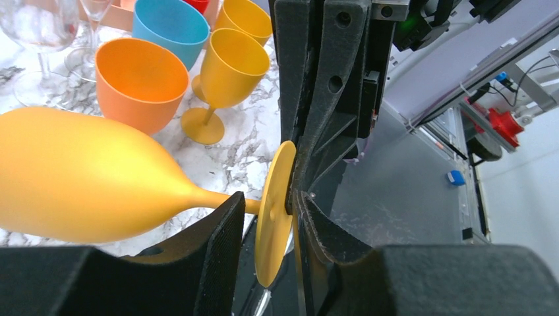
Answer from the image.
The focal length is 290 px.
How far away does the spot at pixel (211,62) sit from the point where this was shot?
35.0 cm
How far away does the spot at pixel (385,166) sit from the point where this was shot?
70.7 cm
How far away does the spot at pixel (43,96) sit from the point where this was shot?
37.4 cm
